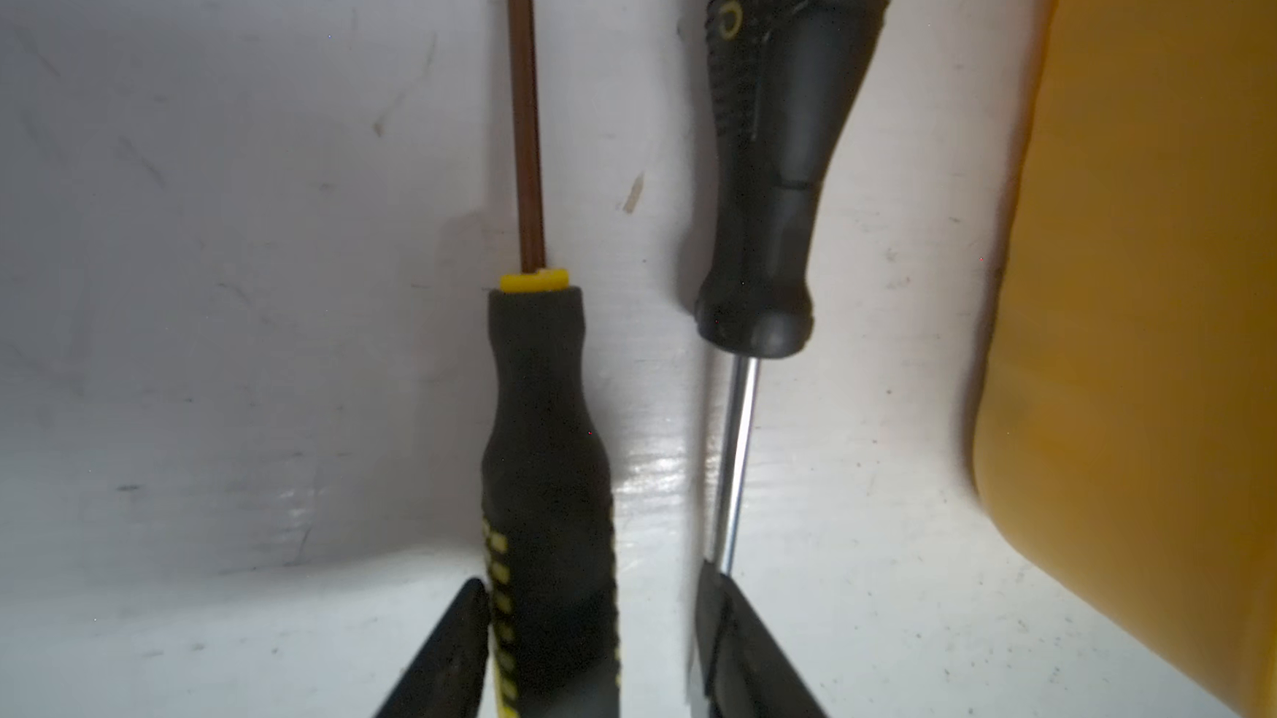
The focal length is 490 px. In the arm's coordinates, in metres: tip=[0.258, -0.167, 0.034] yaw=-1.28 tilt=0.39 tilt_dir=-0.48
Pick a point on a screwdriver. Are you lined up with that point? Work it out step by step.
Screwdriver: pixel (546, 478)
Going straight down, the gripper lands at: (595, 596)
Error right in the image ≈ -0.009 m
Error up in the image ≈ 0.025 m
Image right, in the arm's axes = (cos(yaw), sin(yaw)) = (cos(-1.28), sin(-1.28)) = (0.287, -0.958)
Image up, in the arm's axes = (-sin(yaw), cos(yaw)) = (0.958, 0.287)
Move = error right · image right + error up · image up = -0.009 · (0.287, -0.958) + 0.025 · (0.958, 0.287) = (0.021, 0.016) m
Goal = tip + move = (0.258, -0.167) + (0.021, 0.016) = (0.279, -0.151) m
Distance to move = √(0.021² + 0.016²) = 0.026 m
Lined up (within 0.02 m)? 0.026 ≥ 0.02, so no
